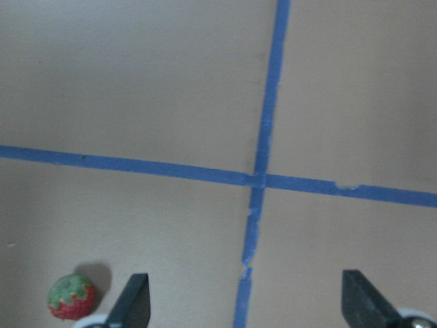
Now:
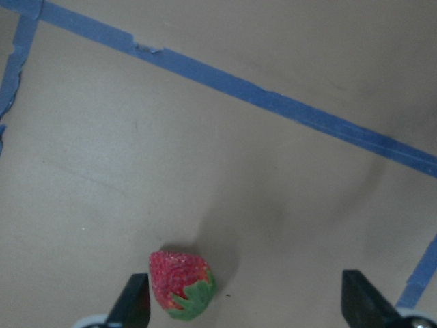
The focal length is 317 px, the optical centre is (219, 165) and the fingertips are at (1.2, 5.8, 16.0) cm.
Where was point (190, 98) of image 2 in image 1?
[387, 215]
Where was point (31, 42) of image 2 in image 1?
[262, 203]
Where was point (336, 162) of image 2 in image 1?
out of view
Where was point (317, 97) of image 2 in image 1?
out of view
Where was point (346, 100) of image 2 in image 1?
out of view
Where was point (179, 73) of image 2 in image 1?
[375, 199]
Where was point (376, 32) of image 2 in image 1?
out of view
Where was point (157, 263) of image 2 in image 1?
out of view
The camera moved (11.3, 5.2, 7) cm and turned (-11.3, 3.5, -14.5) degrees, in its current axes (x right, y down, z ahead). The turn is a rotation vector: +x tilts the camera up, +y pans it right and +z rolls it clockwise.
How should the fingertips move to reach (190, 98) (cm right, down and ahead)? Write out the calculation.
Same point in image 1: (387, 215)
Lens distortion: small
Corrected for the turn = (387, 215) rotated by (11.3, -3.5, 14.5) degrees = (350, 188)
Shift in x = 350 - 190 = 160 px
Pixels from centre = 350 - 219 = 131 px
Depth = (focal length * move right - pixels from centre * move ahead) / shift = (317 * 11.3 - 131 * 7) / 160 = (3582.1 - 917) / 160 = 2665.1 / 160 = 16.7 cm
Right of the camera = (x - centre x) * depth / focal length = (190 - 219) * 16.7 / 317 = -1.5 cm
Down from the camera = (y - centre y) * depth / focal length = (98 - 165) * 16.7 / 317 = -3.5 cm
Offset = (right, down, depth) - fingertips = (-1.5, -3.5, 16.7) - (1.2, 5.8, 16.0) = (-2.7, -9.3, 0.7) cm
Between the fingers? no
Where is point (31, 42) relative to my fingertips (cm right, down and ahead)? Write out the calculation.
Same point in image 1: (262, 203)
Lens distortion: small
Corrected for the turn = (262, 203) rotated by (11.3, -3.5, 14.5) degrees = (239, 148)
Shift in x = 239 - 31 = 208 px
Pixels from centre = 239 - 219 = 20 px
Depth = (focal length * move right - pixels from centre * move ahead) / shift = (317 * 11.3 - 20 * 7) / 208 = (3582.1 - 140) / 208 = 3442.1 / 208 = 16.5 cm
Right of the camera = (x - centre x) * depth / focal length = (31 - 219) * 16.5 / 317 = -9.8 cm
Down from the camera = (y - centre y) * depth / focal length = (42 - 165) * 16.5 / 317 = -6.4 cm
Offset = (right, down, depth) - fingertips = (-9.8, -6.4, 16.5) - (1.2, 5.8, 16.0) = (-11.0, -12.2, 0.5) cm
Between the fingers? no
